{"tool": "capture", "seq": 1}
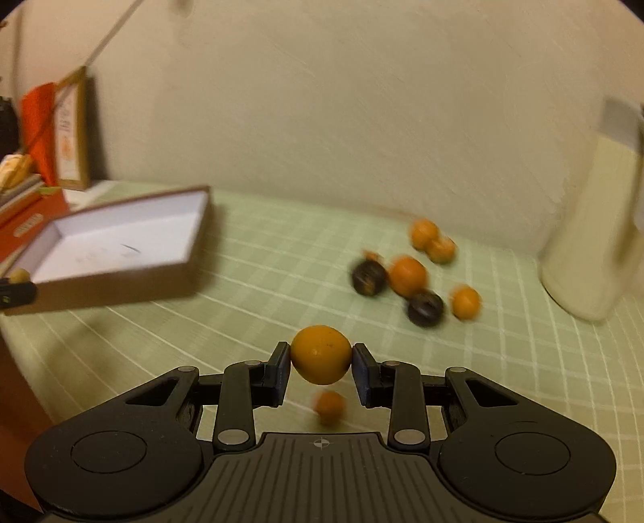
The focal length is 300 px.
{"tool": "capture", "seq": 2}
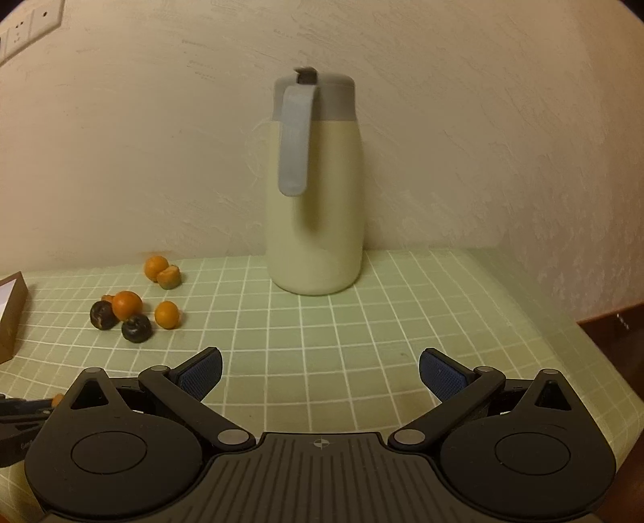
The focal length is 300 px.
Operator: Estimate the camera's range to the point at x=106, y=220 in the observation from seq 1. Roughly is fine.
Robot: 41 centimeters.
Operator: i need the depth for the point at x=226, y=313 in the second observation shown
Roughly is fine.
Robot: Its depth is about 35 centimeters.
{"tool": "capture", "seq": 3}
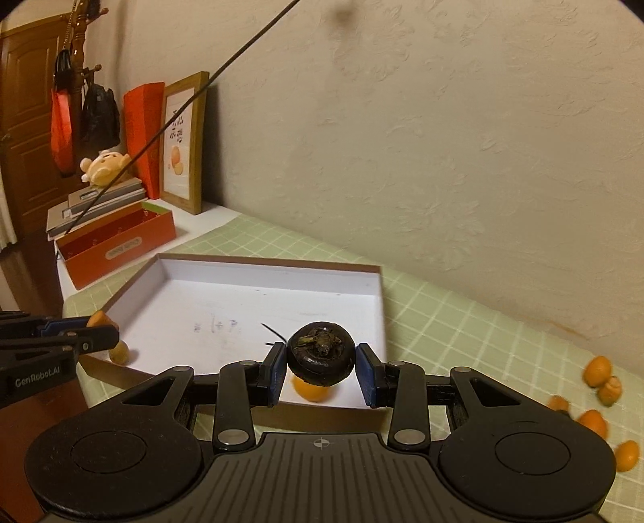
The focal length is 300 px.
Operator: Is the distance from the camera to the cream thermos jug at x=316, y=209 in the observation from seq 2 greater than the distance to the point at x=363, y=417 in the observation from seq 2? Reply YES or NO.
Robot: YES.
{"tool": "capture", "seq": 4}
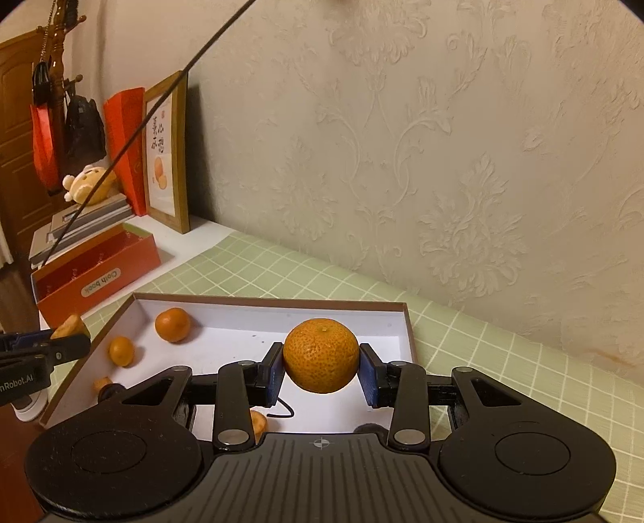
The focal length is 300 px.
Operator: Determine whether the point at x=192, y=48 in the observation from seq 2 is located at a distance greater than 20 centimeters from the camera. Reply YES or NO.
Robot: YES.
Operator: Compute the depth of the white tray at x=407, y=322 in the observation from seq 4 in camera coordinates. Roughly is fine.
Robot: It's 27 centimeters away.
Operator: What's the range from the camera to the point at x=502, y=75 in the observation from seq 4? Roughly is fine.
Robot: 20 centimeters or so.
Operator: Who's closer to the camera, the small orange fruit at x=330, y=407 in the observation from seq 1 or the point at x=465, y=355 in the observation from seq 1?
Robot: The small orange fruit at x=330, y=407 in the observation from seq 1 is closer.
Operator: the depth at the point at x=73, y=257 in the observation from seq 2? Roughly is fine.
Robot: Looks like 45 centimeters.
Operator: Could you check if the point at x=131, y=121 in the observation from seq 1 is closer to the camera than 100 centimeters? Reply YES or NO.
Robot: YES.
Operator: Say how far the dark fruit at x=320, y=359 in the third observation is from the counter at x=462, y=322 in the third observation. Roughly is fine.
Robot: I get 28 centimeters.
